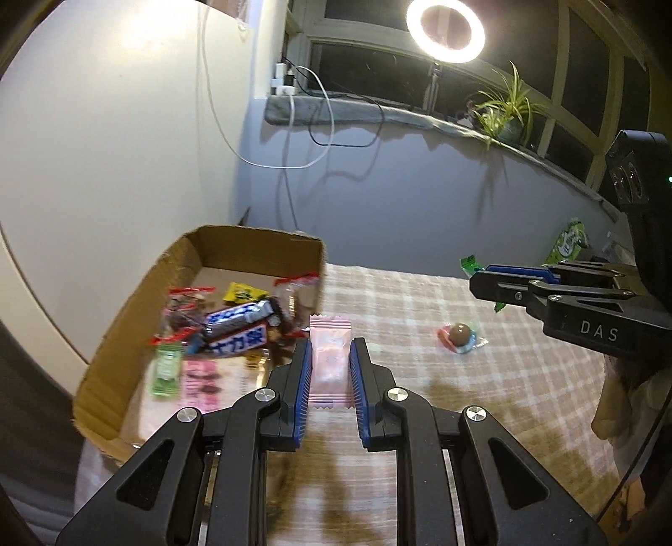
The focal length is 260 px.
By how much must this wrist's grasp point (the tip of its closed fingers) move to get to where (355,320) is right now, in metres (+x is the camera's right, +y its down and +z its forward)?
(0.026, 0.011, 0.148)

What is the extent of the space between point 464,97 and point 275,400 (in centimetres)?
110.6

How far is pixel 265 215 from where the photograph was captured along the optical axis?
2.441 ft

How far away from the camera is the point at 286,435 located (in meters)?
0.063

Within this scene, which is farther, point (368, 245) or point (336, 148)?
point (368, 245)

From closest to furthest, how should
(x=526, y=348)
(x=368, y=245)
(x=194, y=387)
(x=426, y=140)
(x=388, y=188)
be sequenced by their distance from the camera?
(x=194, y=387), (x=526, y=348), (x=426, y=140), (x=388, y=188), (x=368, y=245)

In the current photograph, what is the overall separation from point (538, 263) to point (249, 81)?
118.3cm

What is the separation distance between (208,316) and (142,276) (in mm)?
133

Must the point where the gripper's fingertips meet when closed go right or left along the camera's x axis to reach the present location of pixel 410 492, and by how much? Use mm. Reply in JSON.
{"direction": "right", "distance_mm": 17}

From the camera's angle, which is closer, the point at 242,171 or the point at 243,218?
the point at 242,171

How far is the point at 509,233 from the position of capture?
0.742m

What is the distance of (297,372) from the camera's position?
0.091 m

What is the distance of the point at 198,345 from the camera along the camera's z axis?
196 mm

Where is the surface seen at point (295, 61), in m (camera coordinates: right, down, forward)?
(-0.176, -1.067, 0.926)

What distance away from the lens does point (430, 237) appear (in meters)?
0.772

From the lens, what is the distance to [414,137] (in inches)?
22.72

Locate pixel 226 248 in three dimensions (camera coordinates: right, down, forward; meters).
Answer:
(-0.127, -0.036, 0.294)

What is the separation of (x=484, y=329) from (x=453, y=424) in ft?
0.895

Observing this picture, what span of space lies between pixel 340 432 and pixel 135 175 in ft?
1.113

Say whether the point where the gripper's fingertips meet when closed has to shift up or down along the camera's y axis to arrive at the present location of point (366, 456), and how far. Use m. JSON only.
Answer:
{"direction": "down", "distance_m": 0.107}

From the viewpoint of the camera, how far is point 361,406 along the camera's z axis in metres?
0.075

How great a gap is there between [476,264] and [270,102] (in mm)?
606

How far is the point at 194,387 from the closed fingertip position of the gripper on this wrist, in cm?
11.5

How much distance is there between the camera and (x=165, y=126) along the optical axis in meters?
0.246

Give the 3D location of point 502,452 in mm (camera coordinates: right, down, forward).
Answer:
(47, 47, 46)

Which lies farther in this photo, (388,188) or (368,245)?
(368,245)

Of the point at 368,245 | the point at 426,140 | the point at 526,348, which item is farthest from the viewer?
the point at 368,245
